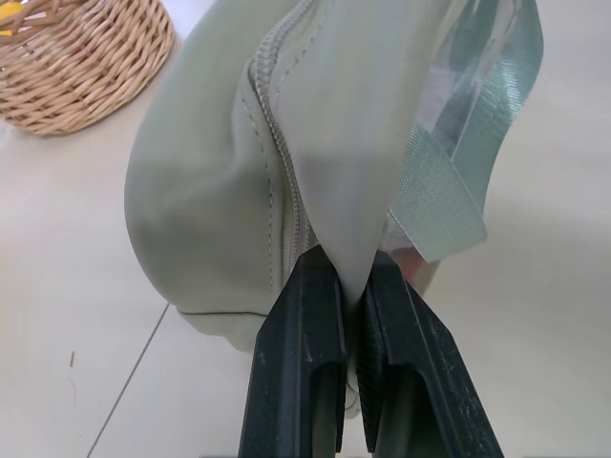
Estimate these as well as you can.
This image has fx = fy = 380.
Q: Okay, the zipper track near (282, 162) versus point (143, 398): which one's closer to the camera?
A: Looks like the zipper track near (282, 162).
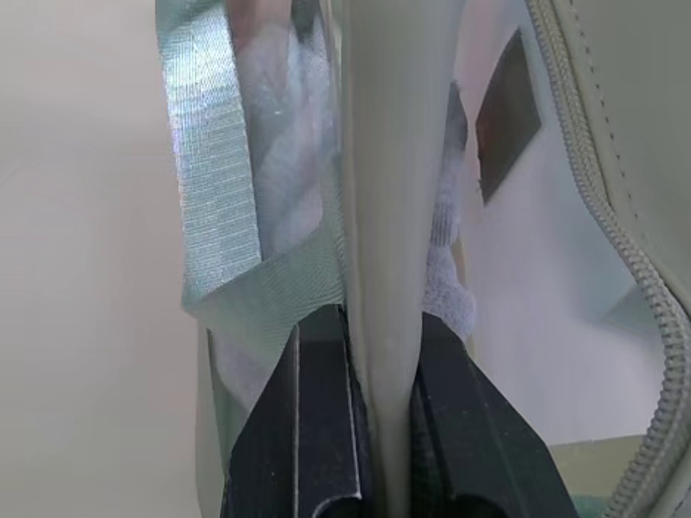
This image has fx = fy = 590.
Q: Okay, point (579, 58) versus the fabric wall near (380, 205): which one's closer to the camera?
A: Looks like the fabric wall near (380, 205).
